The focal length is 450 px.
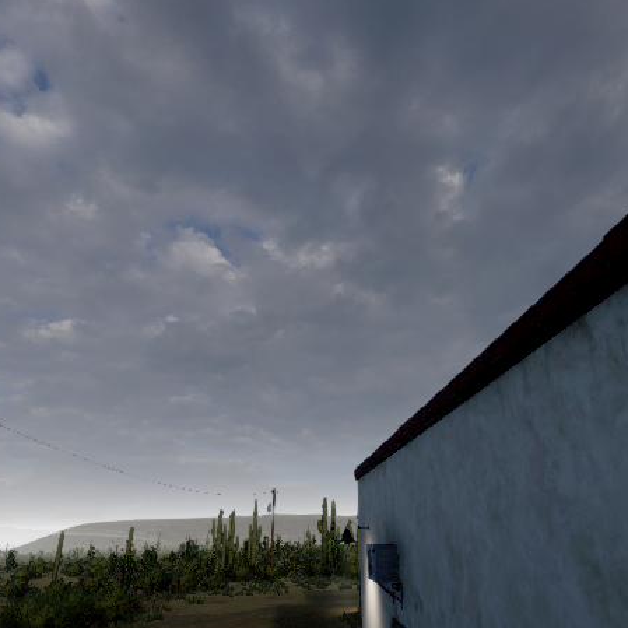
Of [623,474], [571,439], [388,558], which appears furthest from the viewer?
[388,558]

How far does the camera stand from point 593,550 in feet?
7.96

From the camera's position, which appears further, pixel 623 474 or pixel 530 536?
pixel 530 536

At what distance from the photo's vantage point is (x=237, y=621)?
18.7 m

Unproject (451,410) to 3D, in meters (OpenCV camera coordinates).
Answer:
(1.54, 1.10, 4.83)

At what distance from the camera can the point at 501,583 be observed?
11.5 feet

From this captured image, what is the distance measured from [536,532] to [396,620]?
555 cm

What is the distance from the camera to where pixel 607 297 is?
2.48m

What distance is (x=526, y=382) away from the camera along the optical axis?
3307 millimetres

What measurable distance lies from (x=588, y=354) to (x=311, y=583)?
41282 mm

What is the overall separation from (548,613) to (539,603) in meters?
0.12

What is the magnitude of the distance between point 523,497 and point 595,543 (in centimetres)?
82

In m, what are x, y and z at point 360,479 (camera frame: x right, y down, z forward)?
(1.21, 4.31, 11.15)

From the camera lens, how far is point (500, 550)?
3556mm

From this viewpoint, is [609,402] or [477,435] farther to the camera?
[477,435]

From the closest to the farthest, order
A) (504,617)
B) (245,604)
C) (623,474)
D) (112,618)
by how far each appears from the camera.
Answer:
(623,474), (504,617), (112,618), (245,604)

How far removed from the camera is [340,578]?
39.1 metres

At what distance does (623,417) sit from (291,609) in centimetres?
2335

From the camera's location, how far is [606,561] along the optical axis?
2320 millimetres

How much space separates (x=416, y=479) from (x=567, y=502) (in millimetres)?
3625

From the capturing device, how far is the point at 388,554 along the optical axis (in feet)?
22.3

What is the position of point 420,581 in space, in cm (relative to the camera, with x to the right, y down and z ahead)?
(145, 365, 571)

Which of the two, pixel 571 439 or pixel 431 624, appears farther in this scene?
pixel 431 624
